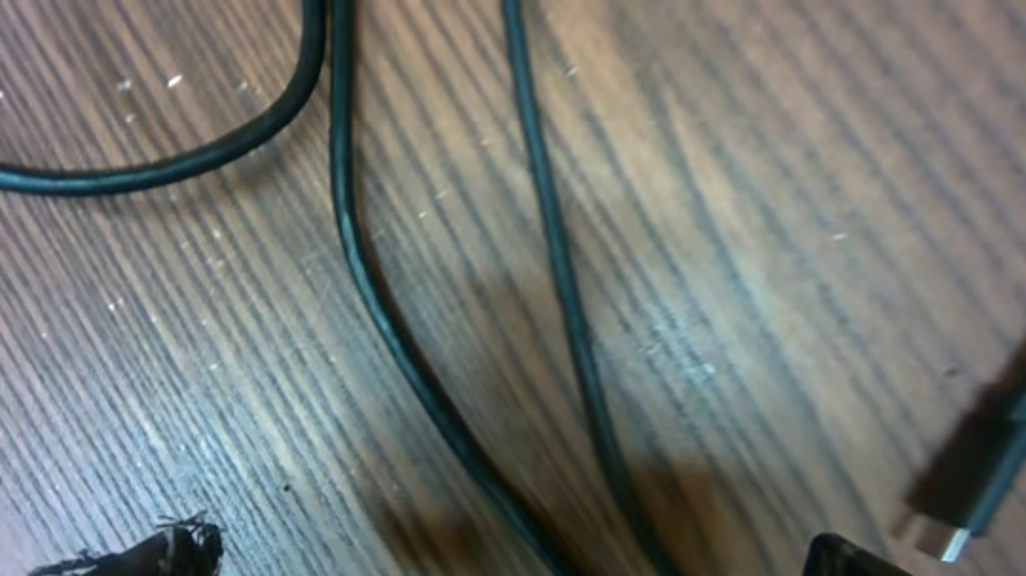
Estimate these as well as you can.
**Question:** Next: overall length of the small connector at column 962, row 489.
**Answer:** My estimate is 0.035 m.

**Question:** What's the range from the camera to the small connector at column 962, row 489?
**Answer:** About 0.122 m.

